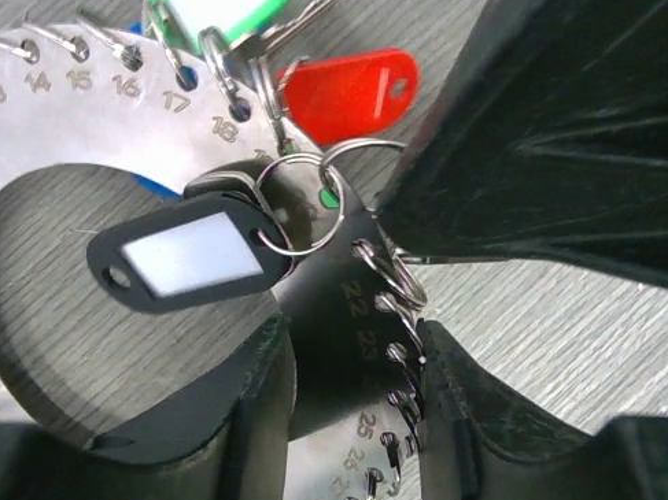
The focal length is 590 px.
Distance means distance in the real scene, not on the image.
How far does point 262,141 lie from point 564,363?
12.6 cm

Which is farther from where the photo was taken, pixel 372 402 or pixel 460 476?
pixel 372 402

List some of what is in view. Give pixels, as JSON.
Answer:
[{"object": "stiff silvery toothed metal keyring", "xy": [41, 114]}]

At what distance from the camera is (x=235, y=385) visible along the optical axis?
9.8 centimetres

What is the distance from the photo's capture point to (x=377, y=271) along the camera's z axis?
11.5 cm

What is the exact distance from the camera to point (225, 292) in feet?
0.392

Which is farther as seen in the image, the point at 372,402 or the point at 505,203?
the point at 372,402

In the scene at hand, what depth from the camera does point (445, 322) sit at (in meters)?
0.179

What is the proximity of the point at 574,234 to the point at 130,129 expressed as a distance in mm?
84

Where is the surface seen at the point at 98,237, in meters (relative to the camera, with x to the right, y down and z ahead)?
(-0.047, -0.002, 0.121)

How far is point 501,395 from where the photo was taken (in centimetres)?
9.2

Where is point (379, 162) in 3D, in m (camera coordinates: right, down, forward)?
(0.013, -0.026, 0.173)

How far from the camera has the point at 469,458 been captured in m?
0.071

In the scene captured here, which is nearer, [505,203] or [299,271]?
[505,203]

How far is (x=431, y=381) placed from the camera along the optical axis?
10.7 centimetres

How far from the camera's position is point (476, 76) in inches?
2.50
